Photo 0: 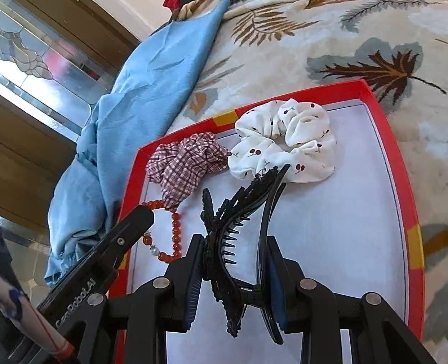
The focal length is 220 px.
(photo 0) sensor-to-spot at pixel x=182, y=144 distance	8.3 inches
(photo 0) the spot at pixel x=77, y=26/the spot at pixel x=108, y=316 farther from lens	The spot at pixel x=77, y=26
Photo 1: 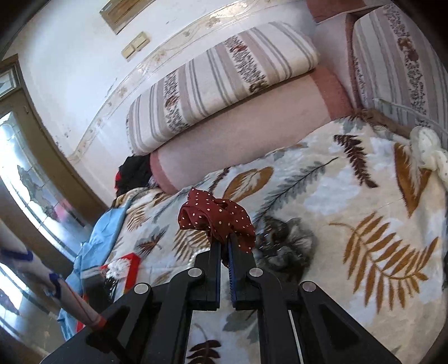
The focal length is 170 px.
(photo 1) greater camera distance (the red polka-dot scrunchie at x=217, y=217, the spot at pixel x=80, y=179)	The spot at pixel x=80, y=179
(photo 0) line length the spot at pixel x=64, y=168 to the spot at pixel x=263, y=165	36.3 inches
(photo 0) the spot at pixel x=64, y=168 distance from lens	29.4 inches
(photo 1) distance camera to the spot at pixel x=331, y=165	12.0 inches
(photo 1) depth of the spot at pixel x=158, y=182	28.1 inches
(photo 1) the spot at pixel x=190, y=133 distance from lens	22.0 inches
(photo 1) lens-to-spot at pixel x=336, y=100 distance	14.9 inches
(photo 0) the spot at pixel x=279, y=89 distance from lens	8.9 inches
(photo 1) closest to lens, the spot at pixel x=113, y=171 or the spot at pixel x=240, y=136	The spot at pixel x=240, y=136
